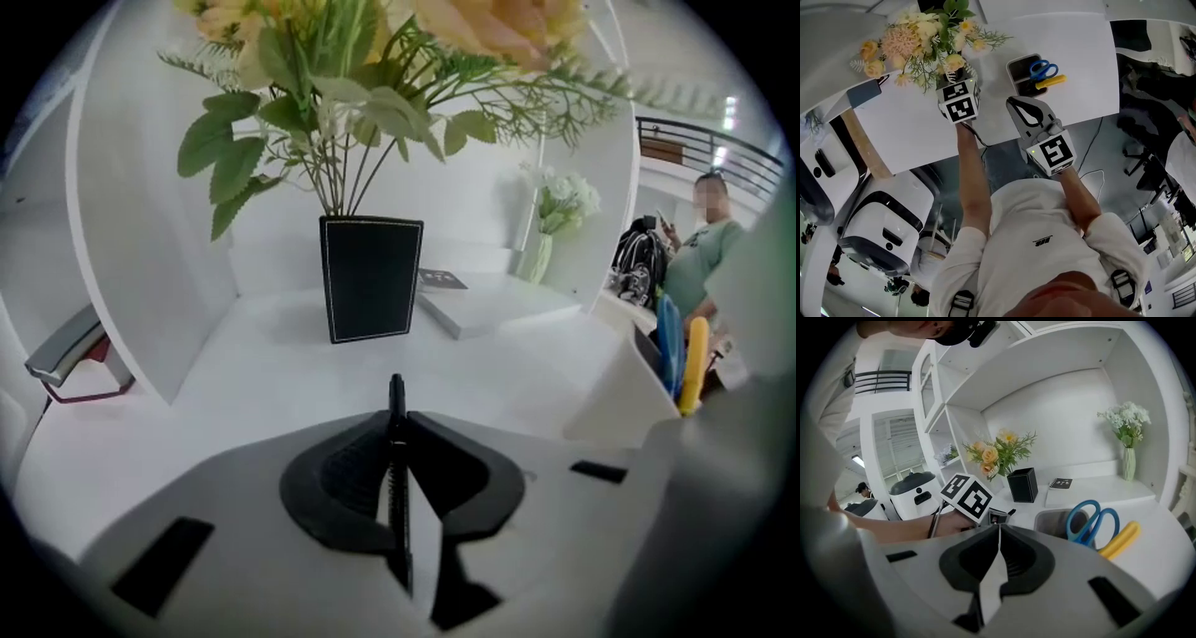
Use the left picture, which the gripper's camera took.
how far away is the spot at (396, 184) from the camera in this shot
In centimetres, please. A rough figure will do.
Approximately 29 cm
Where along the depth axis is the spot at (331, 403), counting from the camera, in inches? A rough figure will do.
Approximately 5 in
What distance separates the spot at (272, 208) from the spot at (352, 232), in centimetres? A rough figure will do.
Approximately 22 cm
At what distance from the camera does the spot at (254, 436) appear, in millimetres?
Approximately 98 mm
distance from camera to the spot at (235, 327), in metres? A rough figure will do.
Approximately 0.19 m
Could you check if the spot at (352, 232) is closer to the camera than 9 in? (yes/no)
Yes
